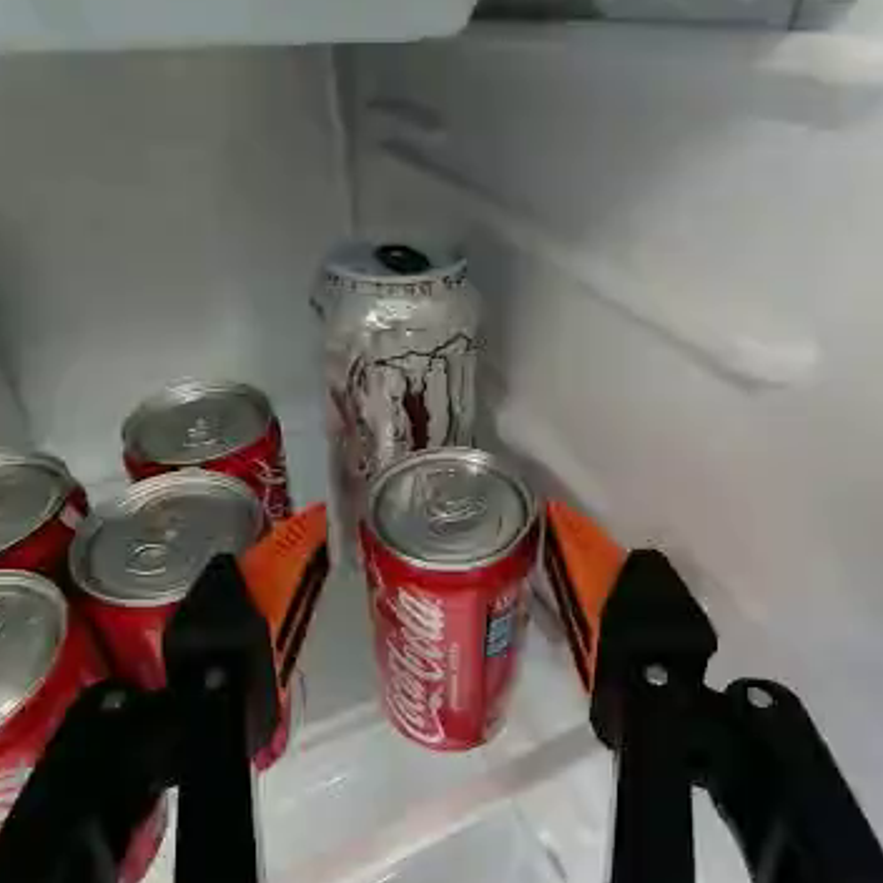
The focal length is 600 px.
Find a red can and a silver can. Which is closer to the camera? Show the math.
Red can: pixel (447, 633), depth ≈ 18.1 cm
Silver can: pixel (400, 334), depth ≈ 20.9 cm
Comparison: 18.1 < 20.9
Closer: red can
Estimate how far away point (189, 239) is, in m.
0.327
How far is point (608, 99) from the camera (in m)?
0.165
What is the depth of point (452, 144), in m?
0.245
